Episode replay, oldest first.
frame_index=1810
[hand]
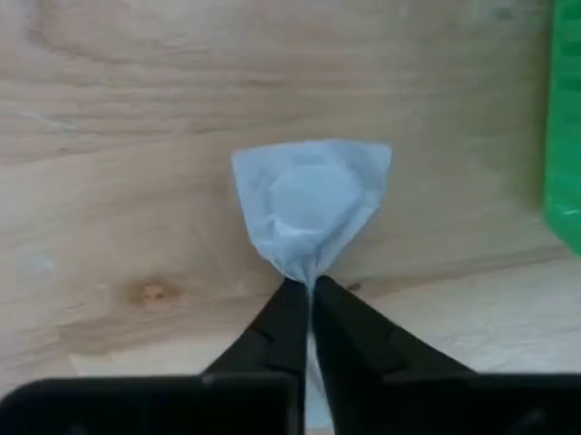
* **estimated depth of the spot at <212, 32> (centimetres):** 8.3
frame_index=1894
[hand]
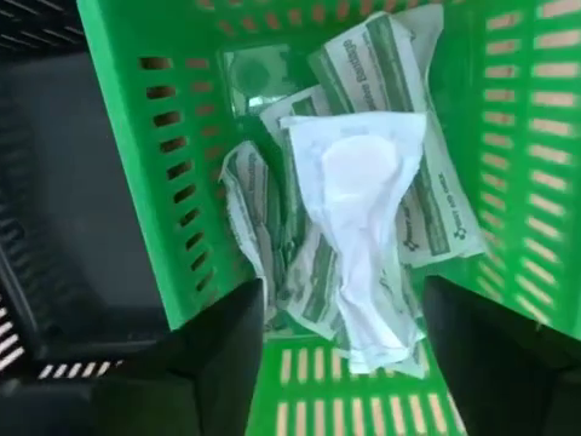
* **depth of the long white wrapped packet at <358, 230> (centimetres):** 11.3
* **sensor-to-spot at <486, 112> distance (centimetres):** 12.7
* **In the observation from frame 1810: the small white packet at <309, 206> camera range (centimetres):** 9.8
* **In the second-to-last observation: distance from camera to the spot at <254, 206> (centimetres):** 9.7
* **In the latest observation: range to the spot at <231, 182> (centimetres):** 12.5
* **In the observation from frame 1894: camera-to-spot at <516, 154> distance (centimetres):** 11.4
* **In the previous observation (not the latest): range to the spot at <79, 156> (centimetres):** 8.8
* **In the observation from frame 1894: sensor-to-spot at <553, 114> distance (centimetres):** 9.6
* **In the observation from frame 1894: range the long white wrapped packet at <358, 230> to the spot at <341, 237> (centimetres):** 0.6
